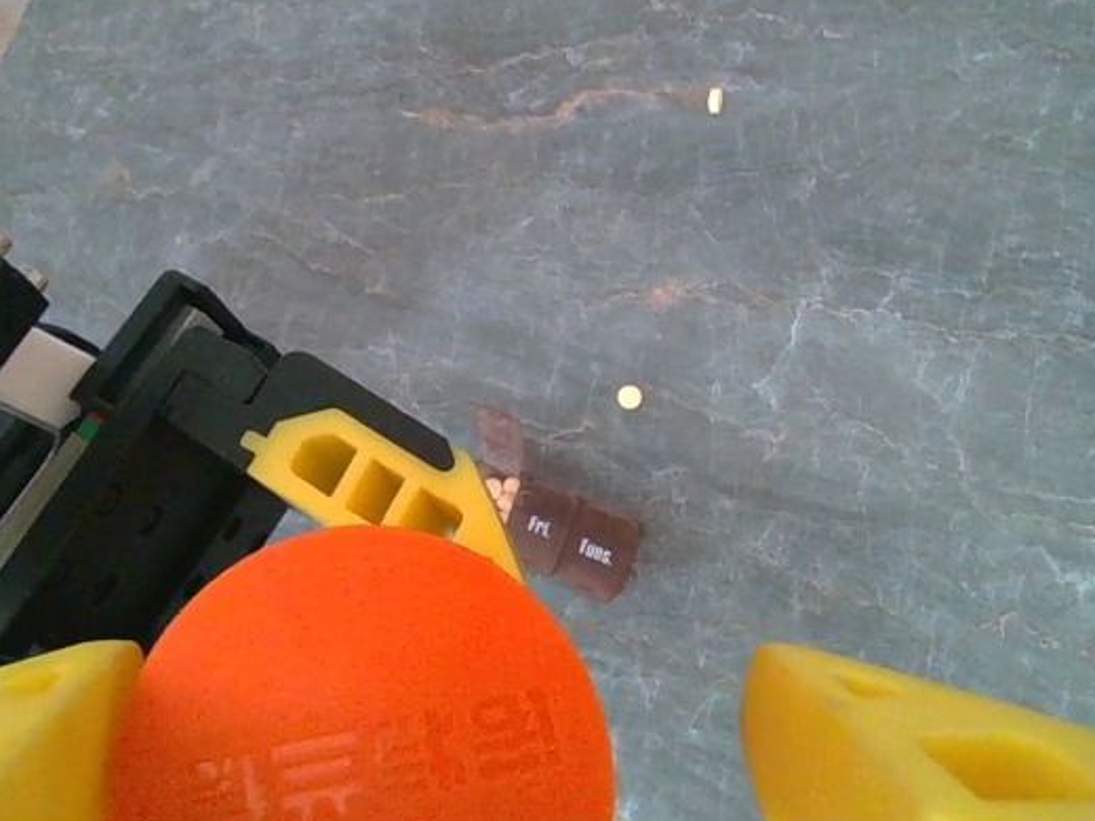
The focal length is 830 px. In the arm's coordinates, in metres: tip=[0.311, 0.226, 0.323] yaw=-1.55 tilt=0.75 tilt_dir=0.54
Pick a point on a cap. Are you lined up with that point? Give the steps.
Cap: pixel (363, 706)
Spot straight below the gripper: (447, 681)
Offset right in the image: about 0.000 m
Offset up in the image: about 0.000 m
Image right, in the arm's axes = (cos(yaw), sin(yaw)) = (cos(-1.55), sin(-1.55)) = (0.021, -1.000)
Image up, in the arm's axes = (-sin(yaw), cos(yaw)) = (1.000, 0.021)
Move = offset right * image right + offset up * image up = 0.000 * (0.021, -1.000) + 0.000 * (1.000, 0.021) = (0.000, 0.000) m
Target = tip + move = (0.311, 0.226) + (0.000, 0.000) = (0.311, 0.226) m
Distance to move = sqrt(0.000^2 + 0.000^2) = 0.000 m
Lined up (within 0.02 m)? 0.000 < 0.02, so yes
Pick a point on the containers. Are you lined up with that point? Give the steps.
Containers: pixel (559, 516)
Spot straight below the gripper: (447, 681)
Offset right in the image: about -0.074 m (measured in the arm's xy plane; from this camera angle, the point appears right of the landing spot)
Offset up in the image: about 0.021 m
Image right, in the arm's axes = (cos(yaw), sin(yaw)) = (cos(-1.55), sin(-1.55)) = (0.021, -1.000)
Image up, in the arm's axes = (-sin(yaw), cos(yaw)) = (1.000, 0.021)
Move = offset right * image right + offset up * image up = -0.074 * (0.021, -1.000) + 0.021 * (1.000, 0.021) = (0.019, 0.074) m
Target = tip + move = (0.311, 0.226) + (0.019, 0.074) = (0.330, 0.300) m
Distance to move = sqrt(0.019^2 + 0.074^2) = 0.076 m
Lined up (within 0.02 m)? 0.076 >= 0.02, so no
